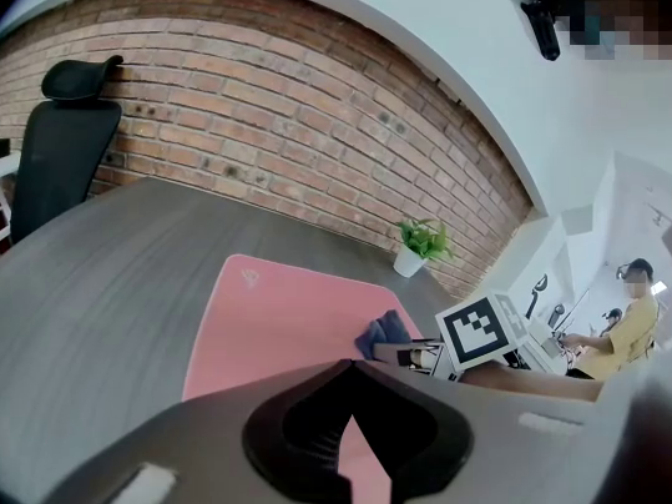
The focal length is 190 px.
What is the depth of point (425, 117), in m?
0.543
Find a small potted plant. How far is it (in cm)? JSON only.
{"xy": [422, 245], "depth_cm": 61.0}
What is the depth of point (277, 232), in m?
0.493
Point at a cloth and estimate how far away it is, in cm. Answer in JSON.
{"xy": [389, 328], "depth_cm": 29.3}
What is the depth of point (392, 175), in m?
0.644
